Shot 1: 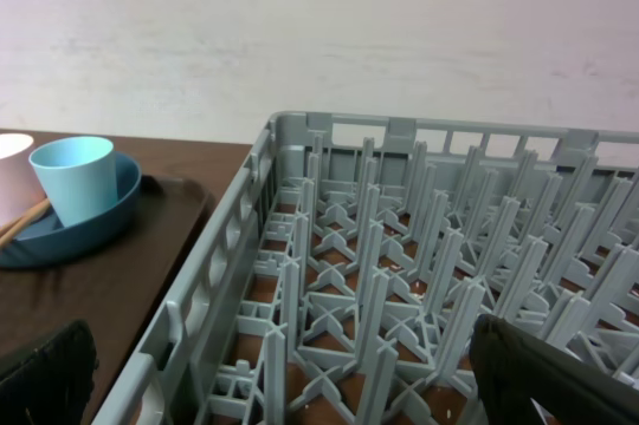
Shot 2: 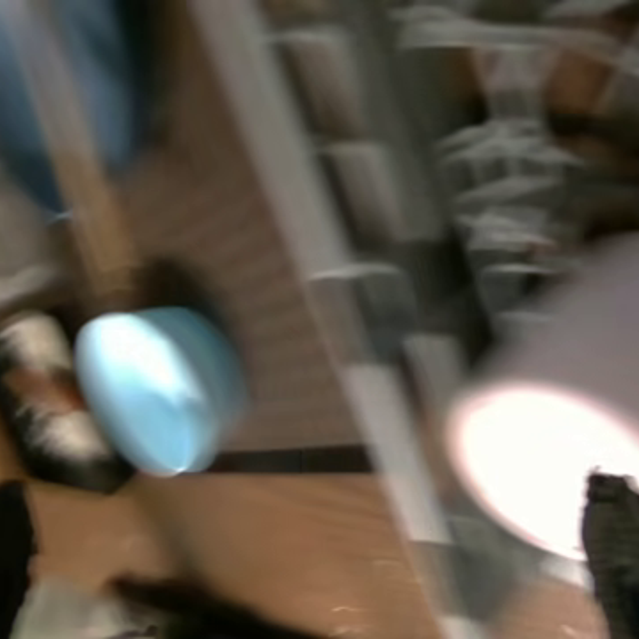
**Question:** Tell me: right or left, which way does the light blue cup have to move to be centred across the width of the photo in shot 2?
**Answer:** right

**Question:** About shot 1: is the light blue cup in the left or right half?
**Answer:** left

